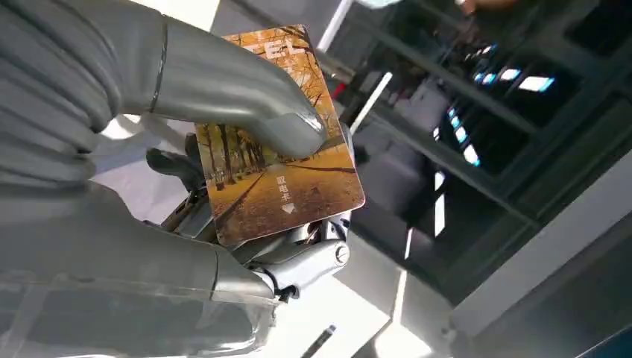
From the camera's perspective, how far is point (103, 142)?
5.159 feet

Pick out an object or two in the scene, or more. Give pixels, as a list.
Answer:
- card (279, 171)
